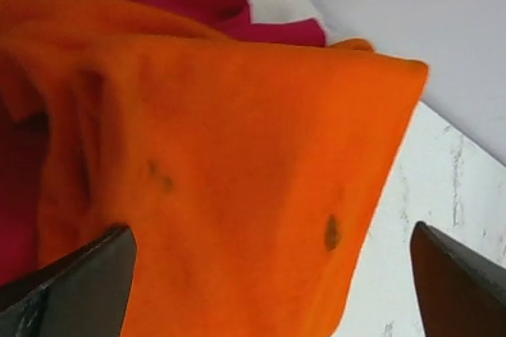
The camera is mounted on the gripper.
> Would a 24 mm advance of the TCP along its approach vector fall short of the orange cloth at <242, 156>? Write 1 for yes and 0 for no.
1
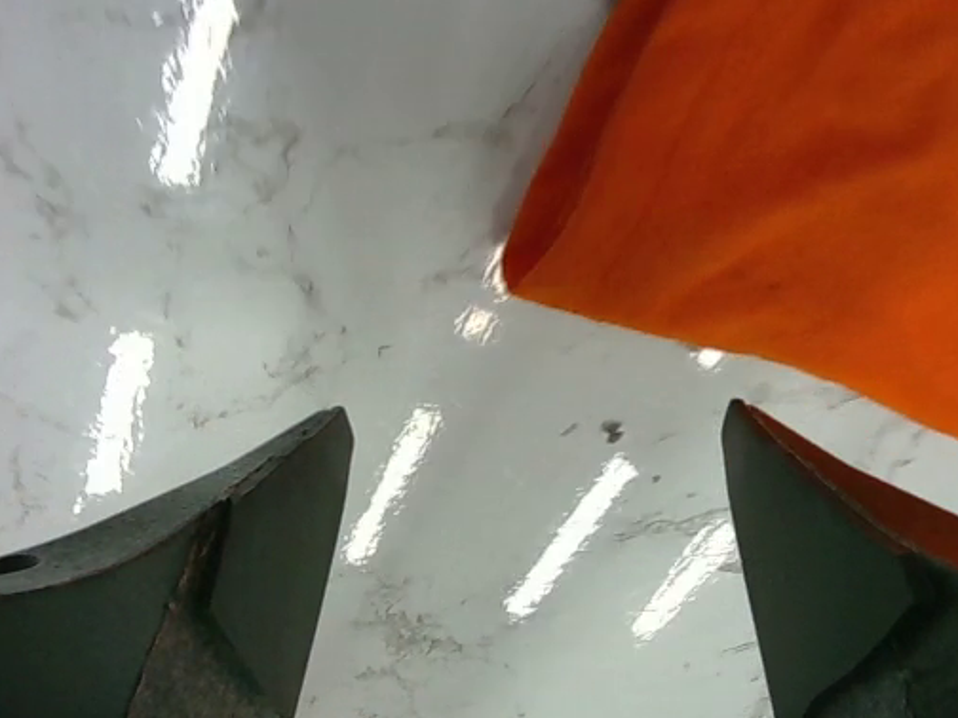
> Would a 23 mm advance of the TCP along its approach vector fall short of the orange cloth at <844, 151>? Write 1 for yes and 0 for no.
1
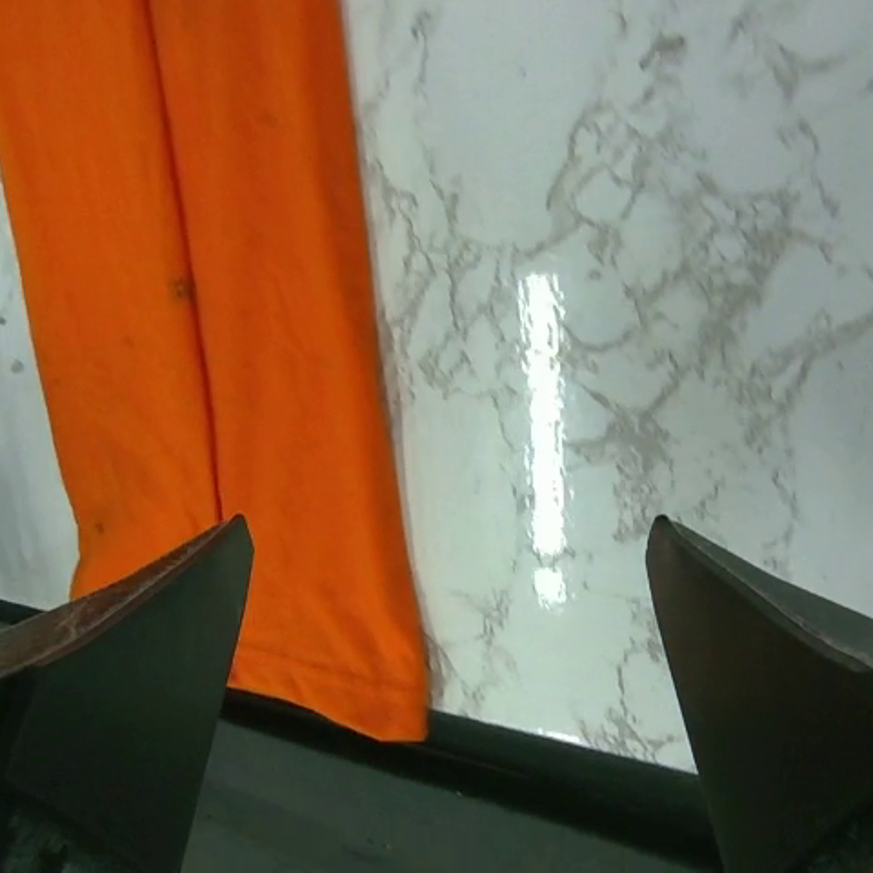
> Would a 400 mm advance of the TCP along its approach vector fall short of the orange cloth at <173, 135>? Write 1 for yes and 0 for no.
0
